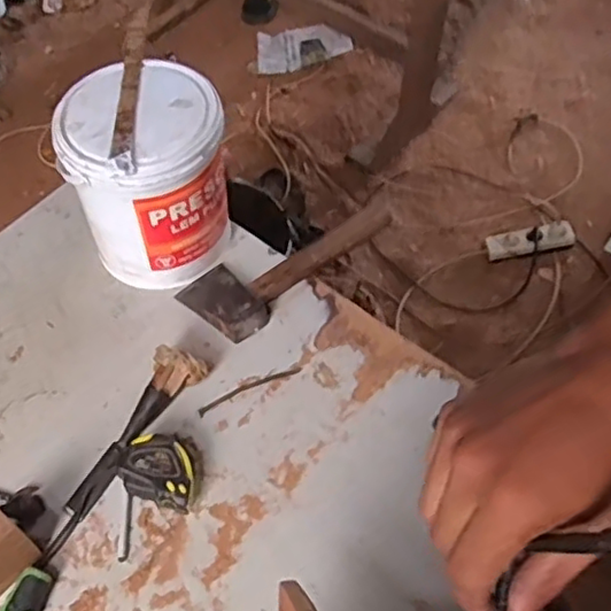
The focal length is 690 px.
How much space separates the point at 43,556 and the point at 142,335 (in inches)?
10.81

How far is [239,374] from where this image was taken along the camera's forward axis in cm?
78.3

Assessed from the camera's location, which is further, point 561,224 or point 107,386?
point 561,224

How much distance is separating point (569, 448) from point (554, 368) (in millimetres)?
44

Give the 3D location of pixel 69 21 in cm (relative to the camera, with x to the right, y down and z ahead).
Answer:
(-81.2, -96.5, 232.8)

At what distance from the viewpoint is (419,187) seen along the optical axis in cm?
190.7

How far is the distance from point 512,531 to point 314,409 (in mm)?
450

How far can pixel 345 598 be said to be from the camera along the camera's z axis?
645 millimetres

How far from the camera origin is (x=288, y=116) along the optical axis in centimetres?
211.1

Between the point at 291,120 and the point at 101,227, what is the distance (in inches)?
55.97

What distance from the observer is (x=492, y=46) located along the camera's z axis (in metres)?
2.190

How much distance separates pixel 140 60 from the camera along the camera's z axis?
2.557ft

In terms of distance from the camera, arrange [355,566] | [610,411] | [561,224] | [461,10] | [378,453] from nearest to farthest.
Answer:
1. [610,411]
2. [355,566]
3. [378,453]
4. [561,224]
5. [461,10]

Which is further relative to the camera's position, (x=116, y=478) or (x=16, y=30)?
(x=16, y=30)

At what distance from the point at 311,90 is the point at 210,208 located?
4.480 feet

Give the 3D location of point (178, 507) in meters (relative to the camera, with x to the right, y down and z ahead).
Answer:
(-0.127, 0.201, 0.662)

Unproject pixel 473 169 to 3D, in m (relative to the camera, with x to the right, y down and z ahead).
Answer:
(0.427, -0.351, 1.919)

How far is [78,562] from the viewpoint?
0.651m

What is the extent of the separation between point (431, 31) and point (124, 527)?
1.452m

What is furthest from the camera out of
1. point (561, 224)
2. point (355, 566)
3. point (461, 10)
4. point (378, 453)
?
point (461, 10)

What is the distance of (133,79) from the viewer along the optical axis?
2.479 ft

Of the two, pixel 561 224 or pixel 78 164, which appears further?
pixel 561 224

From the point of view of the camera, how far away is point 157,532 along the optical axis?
0.671 metres
